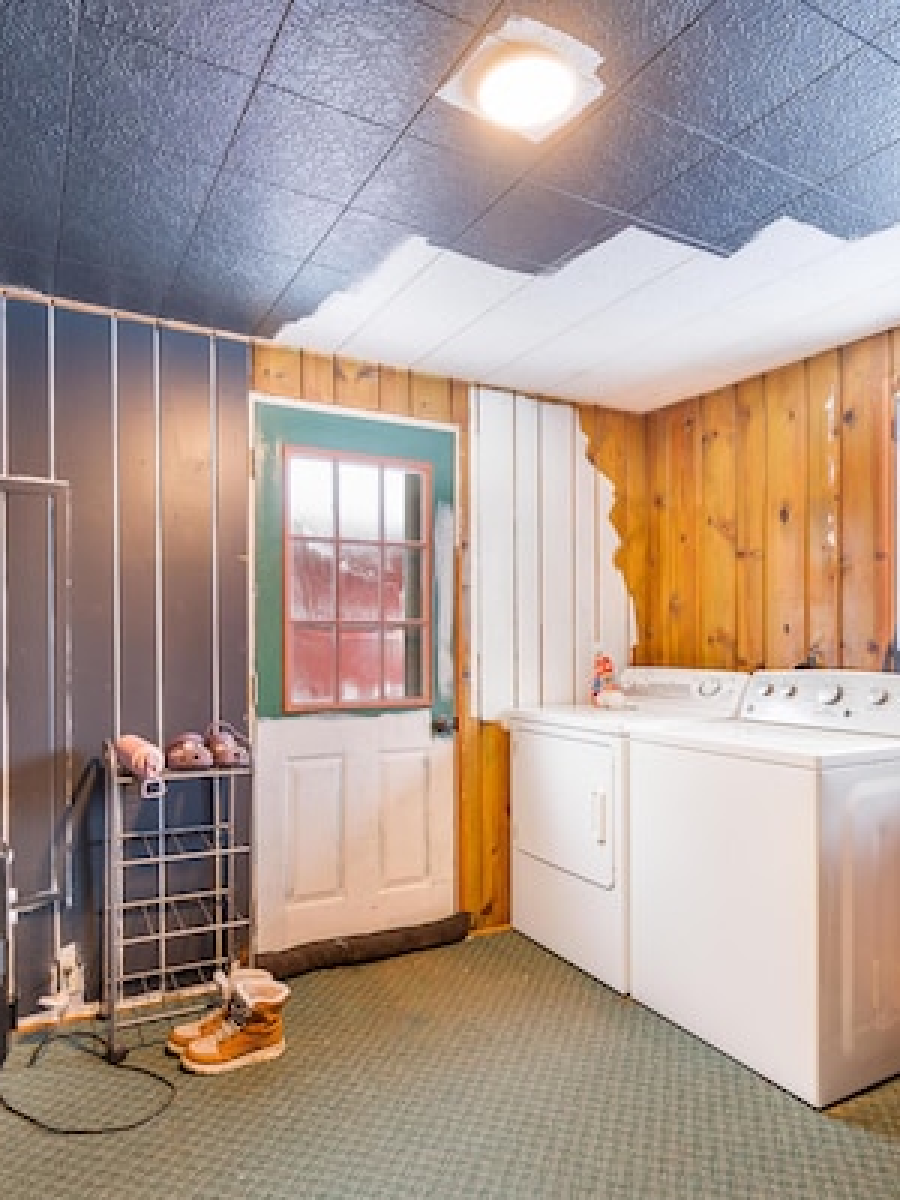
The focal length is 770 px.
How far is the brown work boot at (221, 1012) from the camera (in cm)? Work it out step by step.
Endpoints: (250, 966), (178, 1057)
Physical size ≈ 34.9 cm
Apparent size = sqrt((250 - 178)^2 + (1057 - 966)^2) = 116 px
Depth = focal length * physical size / apparent size = 770 * 34.9 / 116 = 231.7 cm
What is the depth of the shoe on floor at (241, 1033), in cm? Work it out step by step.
Endpoints: (180, 1050), (285, 1050)
Physical size ≈ 30.7 cm
Apparent size = 285 - 180 = 105 px
Depth = focal length * physical size / apparent size = 770 * 30.7 / 105 = 225.1 cm
